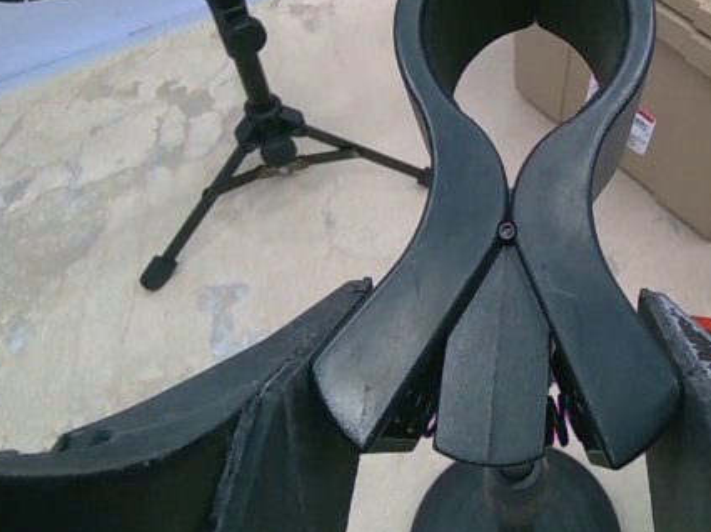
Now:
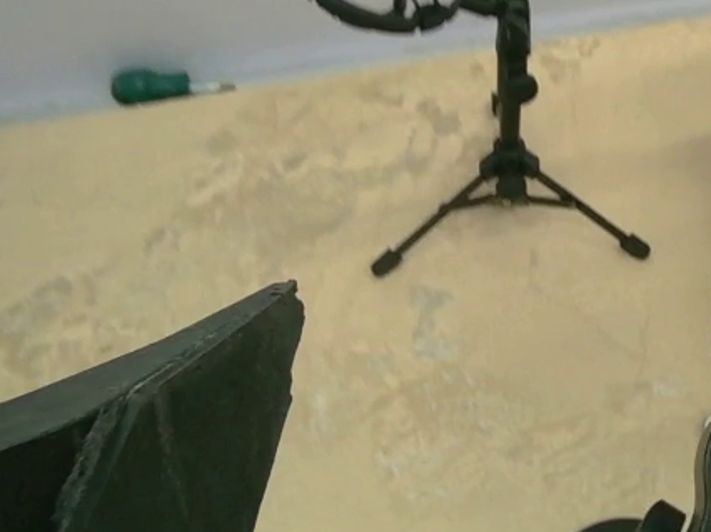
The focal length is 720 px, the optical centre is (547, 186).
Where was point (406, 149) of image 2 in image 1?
[155, 142]
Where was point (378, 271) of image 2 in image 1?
[150, 284]
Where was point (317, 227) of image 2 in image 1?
[65, 256]
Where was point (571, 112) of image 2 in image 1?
[336, 57]
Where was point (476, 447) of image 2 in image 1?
hidden
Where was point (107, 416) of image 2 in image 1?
on the gripper
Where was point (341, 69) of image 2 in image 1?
[51, 71]
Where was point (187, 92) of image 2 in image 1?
out of view
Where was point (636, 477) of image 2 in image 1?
hidden
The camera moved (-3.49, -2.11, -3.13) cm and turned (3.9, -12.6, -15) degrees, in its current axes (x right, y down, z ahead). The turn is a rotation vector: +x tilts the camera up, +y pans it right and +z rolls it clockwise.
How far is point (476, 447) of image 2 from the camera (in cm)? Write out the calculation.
Match in image 1: hidden, so can't triangulate
Depth by eye ≈ 44.3 cm
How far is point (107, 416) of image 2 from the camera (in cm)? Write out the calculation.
Match in image 1: it moves with the camera, so can't triangulate
Depth by eye ≈ 8.1 cm
